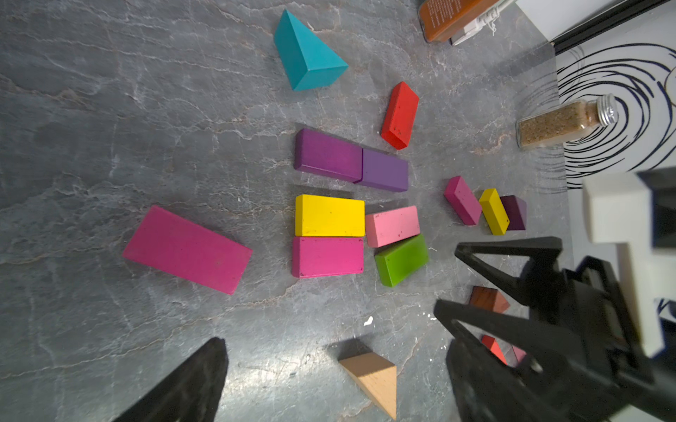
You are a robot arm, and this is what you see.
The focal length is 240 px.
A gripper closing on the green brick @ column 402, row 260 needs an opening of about 3 cm.
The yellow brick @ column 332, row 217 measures 3 cm across.
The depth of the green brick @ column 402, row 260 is 23 cm.
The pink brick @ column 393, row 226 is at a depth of 23 cm.
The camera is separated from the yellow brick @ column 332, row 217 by 19 cm.
